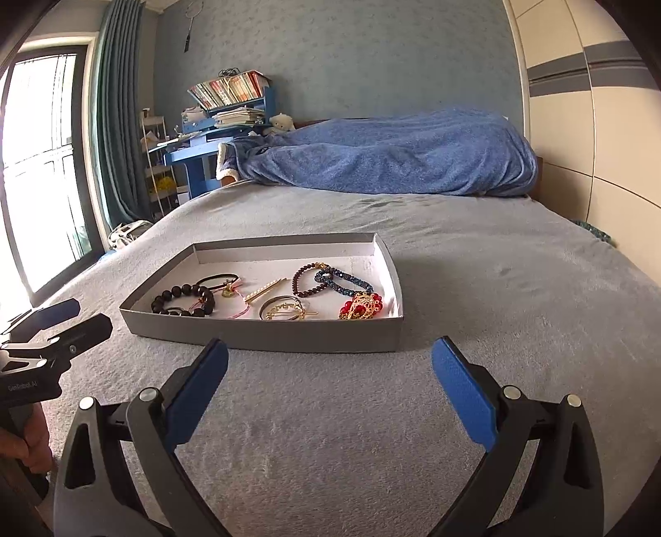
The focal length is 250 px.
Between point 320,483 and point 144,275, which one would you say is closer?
point 320,483

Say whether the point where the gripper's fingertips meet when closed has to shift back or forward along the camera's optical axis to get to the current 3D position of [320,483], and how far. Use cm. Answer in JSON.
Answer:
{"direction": "back", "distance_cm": 2.2}

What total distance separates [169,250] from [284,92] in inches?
64.39

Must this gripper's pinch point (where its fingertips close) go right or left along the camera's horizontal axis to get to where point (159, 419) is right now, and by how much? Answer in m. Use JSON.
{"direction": "left", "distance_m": 0.053}

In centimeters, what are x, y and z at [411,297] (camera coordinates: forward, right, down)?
(27.3, 9.3, 2.9)

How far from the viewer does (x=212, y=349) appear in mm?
96

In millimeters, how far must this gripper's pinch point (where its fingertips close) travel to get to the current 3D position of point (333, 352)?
81

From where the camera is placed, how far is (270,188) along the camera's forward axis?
0.987 meters

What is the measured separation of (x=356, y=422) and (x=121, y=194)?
2176 millimetres

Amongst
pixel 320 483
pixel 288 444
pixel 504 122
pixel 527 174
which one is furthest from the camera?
pixel 504 122

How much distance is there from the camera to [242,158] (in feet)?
3.342

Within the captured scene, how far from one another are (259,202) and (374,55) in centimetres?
146.0

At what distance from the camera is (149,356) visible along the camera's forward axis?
197 millimetres

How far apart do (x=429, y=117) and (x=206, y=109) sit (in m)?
1.531

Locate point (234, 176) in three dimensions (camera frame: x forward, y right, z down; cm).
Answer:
(101.6, -41.5, -42.1)

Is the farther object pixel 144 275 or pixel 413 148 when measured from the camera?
pixel 413 148

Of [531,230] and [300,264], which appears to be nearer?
[300,264]

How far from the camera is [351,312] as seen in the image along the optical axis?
0.240 metres

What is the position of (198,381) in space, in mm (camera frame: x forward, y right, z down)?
(79, -48, 40)

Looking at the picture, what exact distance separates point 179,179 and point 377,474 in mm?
2441

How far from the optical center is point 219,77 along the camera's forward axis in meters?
1.377

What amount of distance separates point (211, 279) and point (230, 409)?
0.218 m

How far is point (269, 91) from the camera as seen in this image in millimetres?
1439

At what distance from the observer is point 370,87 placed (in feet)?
4.576

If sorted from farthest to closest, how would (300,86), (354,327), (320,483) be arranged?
(300,86), (354,327), (320,483)

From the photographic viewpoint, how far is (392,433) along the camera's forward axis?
0.441 ft

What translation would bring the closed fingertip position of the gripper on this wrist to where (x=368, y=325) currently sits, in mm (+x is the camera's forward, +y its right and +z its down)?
(57, 29, 4)
